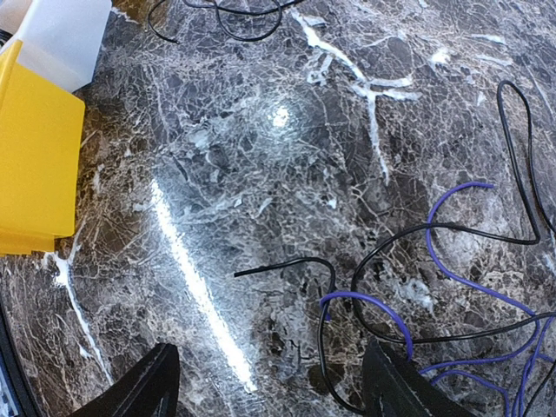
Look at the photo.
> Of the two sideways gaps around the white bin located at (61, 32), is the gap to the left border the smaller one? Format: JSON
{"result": "yes"}
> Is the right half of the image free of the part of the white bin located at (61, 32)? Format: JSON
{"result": "yes"}
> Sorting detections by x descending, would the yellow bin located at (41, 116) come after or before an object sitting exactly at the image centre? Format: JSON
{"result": "after"}
